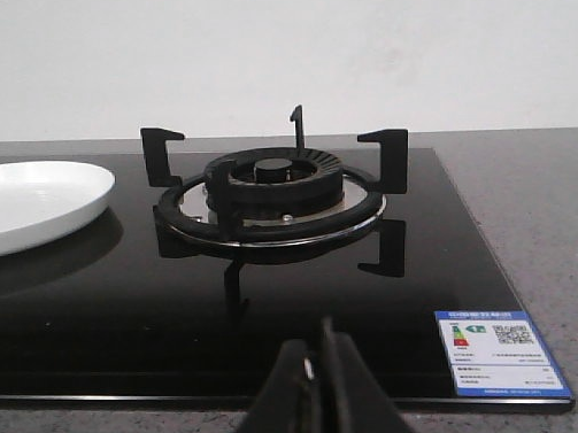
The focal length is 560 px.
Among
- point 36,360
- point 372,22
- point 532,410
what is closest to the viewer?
point 532,410

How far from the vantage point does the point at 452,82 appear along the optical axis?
692 mm

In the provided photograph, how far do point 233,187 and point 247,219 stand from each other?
2.5 centimetres

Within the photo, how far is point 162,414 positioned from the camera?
0.785 feet

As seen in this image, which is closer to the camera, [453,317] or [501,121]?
[453,317]

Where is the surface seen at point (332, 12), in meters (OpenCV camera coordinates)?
(0.052, -0.241, 0.673)

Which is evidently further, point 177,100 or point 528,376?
point 177,100

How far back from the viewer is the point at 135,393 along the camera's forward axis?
24.8 cm

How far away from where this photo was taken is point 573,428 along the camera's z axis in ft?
0.714

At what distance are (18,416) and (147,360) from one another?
5.6 cm

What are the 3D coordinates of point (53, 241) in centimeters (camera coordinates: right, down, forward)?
(-16.6, 1.8, 40.8)

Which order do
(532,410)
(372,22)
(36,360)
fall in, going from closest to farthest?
1. (532,410)
2. (36,360)
3. (372,22)

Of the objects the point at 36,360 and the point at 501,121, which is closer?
the point at 36,360

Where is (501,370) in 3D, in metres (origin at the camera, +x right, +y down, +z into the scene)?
(0.093, 0.067, 0.245)

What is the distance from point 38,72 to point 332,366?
2.436 feet

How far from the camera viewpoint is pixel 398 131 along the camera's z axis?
0.405 meters

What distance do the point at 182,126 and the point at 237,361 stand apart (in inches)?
20.70

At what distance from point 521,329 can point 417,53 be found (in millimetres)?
482

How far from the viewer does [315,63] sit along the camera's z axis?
2.289ft

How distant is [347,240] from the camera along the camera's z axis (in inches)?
15.13

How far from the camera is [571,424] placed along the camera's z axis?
0.721 feet

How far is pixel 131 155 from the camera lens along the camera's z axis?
0.627 m

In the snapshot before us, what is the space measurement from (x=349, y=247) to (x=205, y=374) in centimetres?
15.0
